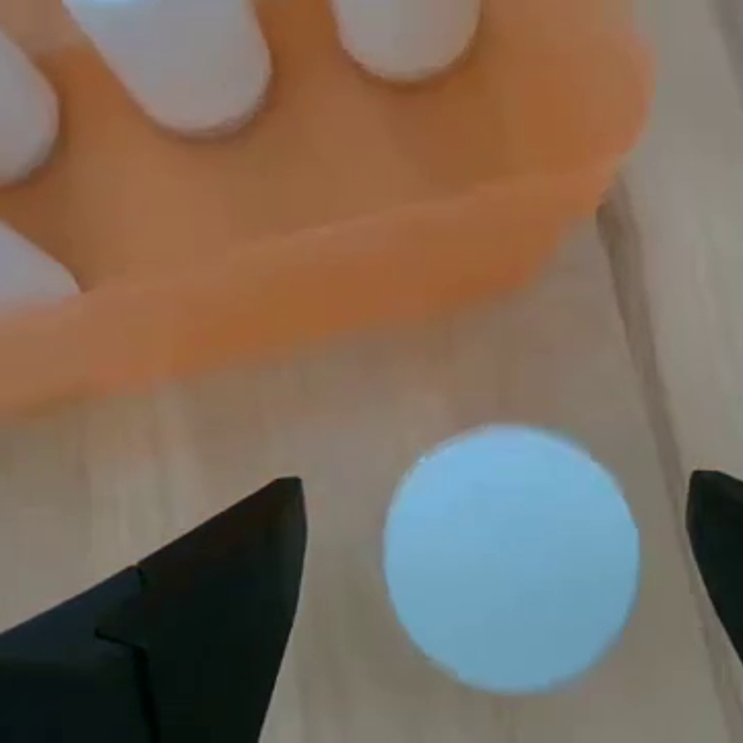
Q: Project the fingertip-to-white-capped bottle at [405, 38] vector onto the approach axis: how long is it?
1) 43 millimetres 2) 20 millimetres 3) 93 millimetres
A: 3
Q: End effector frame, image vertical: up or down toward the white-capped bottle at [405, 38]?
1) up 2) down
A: 1
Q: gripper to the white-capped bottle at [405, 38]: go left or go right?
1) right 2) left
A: 2
